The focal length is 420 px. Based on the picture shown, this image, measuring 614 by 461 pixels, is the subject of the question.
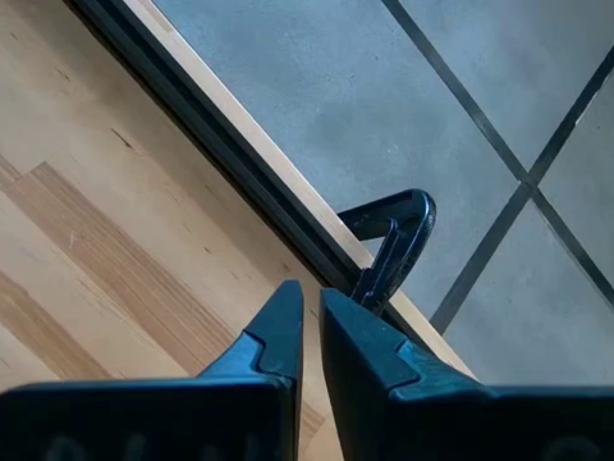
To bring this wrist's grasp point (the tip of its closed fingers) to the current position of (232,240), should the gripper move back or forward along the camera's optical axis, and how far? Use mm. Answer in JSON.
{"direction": "forward", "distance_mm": 147}

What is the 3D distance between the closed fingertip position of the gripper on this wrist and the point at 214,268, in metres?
0.151

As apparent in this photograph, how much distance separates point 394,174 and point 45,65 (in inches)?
51.30

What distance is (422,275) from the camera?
1432 mm

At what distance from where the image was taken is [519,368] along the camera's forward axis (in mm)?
1586

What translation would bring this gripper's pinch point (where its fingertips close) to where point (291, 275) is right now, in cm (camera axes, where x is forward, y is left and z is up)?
(16.2, 1.4, -1.1)

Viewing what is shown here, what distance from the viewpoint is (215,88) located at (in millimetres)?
254

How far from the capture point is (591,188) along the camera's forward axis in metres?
1.972

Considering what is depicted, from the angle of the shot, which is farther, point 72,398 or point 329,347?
point 329,347

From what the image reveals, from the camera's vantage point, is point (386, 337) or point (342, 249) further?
point (342, 249)

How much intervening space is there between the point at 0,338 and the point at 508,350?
1.684m

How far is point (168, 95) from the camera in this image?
0.244m

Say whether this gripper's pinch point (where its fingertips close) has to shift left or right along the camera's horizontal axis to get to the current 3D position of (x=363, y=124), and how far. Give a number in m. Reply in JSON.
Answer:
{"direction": "right", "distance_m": 0.185}

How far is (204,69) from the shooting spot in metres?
0.254

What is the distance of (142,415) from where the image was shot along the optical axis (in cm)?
3.5

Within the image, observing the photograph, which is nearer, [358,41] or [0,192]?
[0,192]

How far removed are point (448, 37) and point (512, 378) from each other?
132.2 cm

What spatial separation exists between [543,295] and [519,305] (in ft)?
0.480

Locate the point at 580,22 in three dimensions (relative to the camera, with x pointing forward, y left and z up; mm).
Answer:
(2154, -1356, 1037)

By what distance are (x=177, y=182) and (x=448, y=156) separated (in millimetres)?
1477

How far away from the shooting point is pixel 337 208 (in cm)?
131.6

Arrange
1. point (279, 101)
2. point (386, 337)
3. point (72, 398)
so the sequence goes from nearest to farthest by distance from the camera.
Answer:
point (72, 398), point (386, 337), point (279, 101)

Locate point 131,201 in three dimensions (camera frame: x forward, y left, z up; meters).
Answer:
(0.232, 0.101, 0.016)

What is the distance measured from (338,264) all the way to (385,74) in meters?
1.376

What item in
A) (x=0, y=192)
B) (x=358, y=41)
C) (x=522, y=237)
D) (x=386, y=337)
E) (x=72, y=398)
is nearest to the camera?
(x=72, y=398)

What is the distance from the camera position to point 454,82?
1.658m

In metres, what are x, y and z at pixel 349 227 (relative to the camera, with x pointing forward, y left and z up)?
(0.319, -0.032, 0.002)
